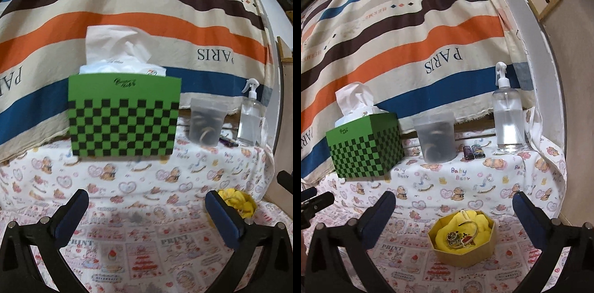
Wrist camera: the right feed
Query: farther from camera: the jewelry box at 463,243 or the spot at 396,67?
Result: spot at 396,67
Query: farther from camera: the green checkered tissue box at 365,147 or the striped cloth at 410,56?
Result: striped cloth
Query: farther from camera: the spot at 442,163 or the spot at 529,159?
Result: spot at 442,163
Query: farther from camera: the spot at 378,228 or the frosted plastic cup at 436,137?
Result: frosted plastic cup at 436,137
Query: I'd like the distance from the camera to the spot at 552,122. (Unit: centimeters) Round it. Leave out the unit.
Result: 27
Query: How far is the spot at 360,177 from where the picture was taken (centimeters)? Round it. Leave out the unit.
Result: 28
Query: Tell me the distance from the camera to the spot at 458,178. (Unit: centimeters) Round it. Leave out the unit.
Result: 27
